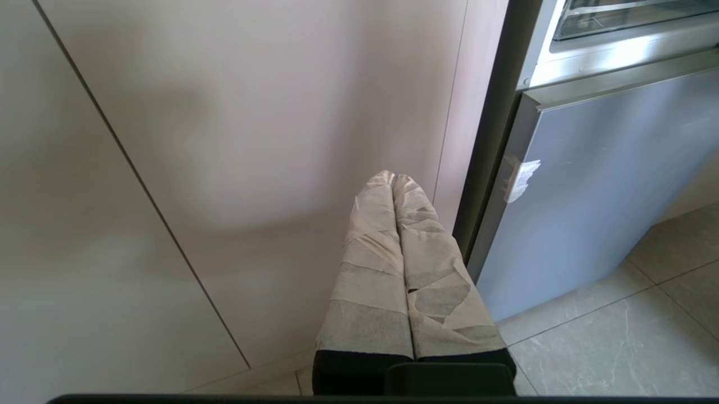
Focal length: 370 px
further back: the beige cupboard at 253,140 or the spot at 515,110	spot at 515,110
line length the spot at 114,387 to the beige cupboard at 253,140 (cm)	64.4
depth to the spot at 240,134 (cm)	47.7
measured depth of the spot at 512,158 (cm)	63.4
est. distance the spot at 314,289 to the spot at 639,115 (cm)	69.8
